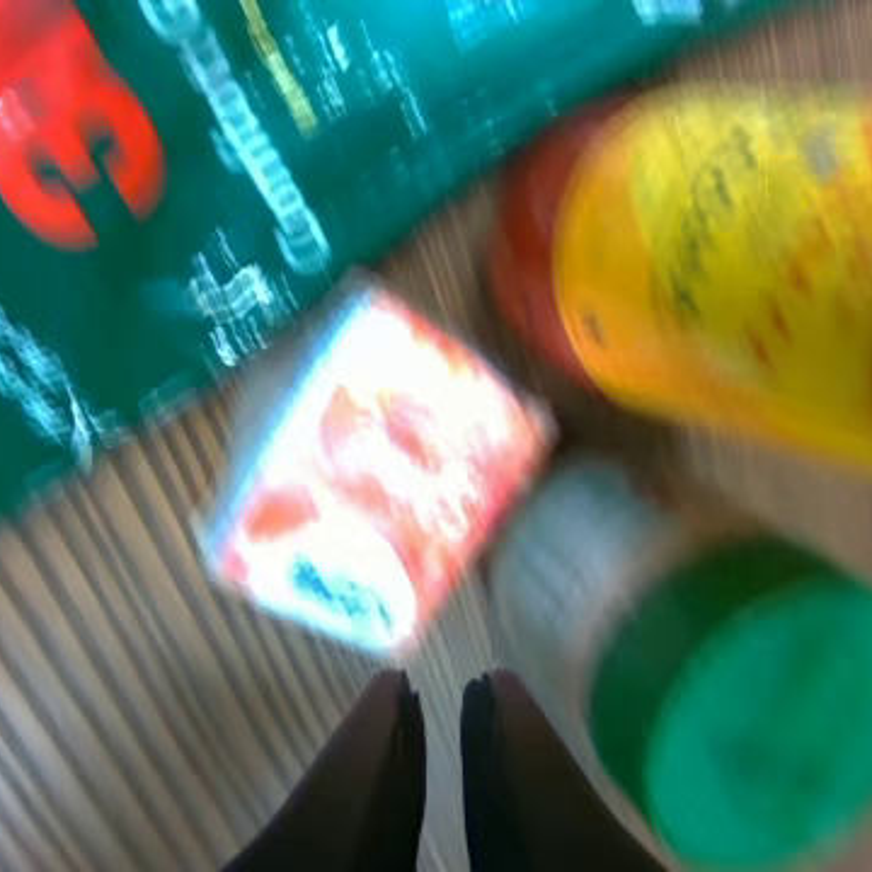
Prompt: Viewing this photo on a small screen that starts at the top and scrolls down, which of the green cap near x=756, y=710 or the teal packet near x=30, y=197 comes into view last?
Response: The green cap.

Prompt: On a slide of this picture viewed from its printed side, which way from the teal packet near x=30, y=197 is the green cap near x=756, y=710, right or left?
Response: Right.

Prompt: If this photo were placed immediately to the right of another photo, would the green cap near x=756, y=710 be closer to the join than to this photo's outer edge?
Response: No.

